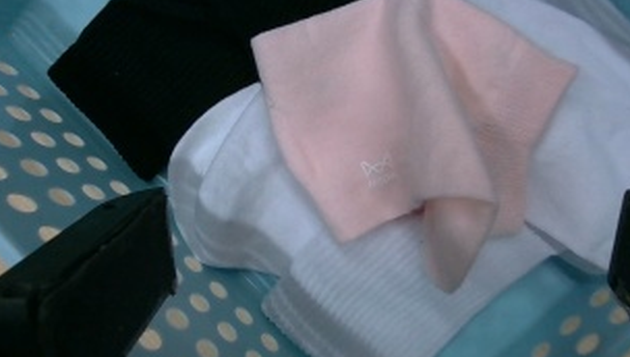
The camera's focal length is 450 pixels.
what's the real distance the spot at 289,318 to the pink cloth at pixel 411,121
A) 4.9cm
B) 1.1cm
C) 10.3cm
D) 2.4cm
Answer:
C)
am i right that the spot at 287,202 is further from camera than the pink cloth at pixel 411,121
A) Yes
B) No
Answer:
A)
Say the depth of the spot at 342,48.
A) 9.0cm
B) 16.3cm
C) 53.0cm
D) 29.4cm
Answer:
B)
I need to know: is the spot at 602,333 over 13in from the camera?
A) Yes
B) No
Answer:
B)
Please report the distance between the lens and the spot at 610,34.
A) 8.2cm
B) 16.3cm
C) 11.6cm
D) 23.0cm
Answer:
B)
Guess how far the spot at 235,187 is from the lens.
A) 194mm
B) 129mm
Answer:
A)
